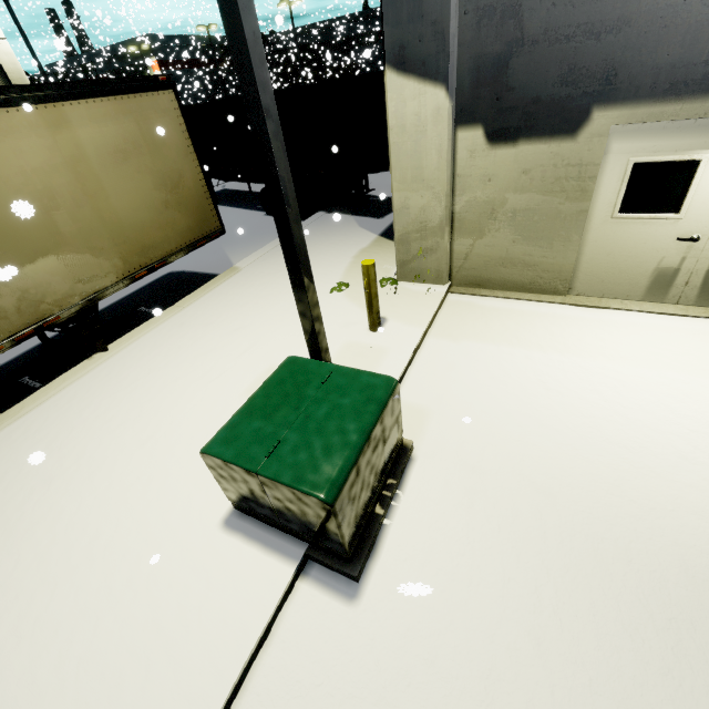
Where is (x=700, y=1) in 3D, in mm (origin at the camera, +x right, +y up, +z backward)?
(3626, 3695, -3713)

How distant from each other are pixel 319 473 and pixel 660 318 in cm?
576

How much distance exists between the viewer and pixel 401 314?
6090 millimetres

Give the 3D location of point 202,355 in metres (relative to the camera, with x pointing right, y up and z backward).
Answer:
(-2.53, -0.01, -5.89)

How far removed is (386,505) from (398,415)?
864 millimetres

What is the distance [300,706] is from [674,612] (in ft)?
9.20

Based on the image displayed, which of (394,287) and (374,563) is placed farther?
(394,287)

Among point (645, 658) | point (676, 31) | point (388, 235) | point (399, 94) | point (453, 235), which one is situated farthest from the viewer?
point (388, 235)

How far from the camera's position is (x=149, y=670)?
2.63m

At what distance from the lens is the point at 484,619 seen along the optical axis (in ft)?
8.95

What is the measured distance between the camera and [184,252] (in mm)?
7152

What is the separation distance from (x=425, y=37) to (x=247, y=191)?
14.5 meters

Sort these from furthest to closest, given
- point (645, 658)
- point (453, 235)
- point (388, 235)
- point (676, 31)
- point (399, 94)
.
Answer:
point (388, 235) → point (453, 235) → point (399, 94) → point (676, 31) → point (645, 658)

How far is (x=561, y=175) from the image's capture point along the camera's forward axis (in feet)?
16.7

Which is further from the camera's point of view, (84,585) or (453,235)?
(453,235)

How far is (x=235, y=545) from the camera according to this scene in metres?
3.28

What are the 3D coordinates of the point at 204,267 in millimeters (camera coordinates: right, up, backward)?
(-4158, 2409, -9820)

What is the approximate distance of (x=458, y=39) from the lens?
4.71m

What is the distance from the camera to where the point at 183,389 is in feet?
17.2

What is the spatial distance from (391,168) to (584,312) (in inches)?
154

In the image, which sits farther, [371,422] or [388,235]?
[388,235]

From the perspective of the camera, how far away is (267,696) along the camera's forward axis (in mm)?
2543

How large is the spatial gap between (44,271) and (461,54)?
6.63 meters
